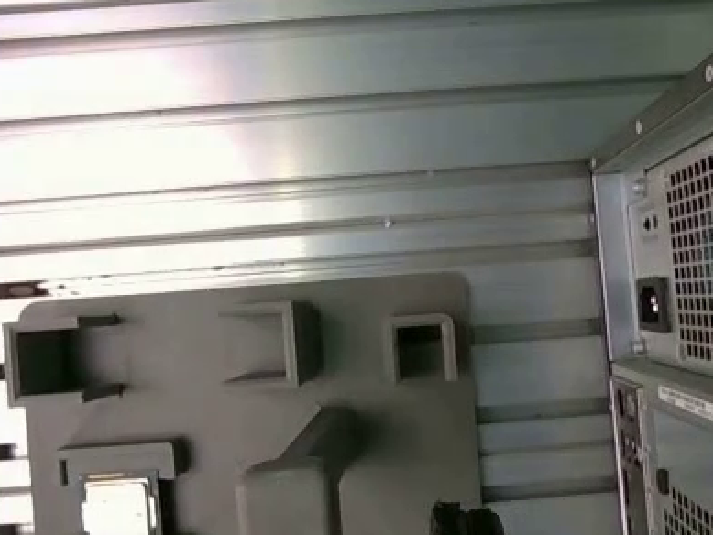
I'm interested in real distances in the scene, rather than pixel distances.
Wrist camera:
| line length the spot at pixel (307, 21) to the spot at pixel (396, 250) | 12 cm. |
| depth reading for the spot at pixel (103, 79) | 38 cm. |
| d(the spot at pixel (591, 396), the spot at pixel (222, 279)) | 19 cm. |
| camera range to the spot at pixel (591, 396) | 35 cm. |
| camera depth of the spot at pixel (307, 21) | 37 cm. |
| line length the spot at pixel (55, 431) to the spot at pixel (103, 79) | 17 cm. |
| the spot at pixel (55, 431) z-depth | 37 cm. |
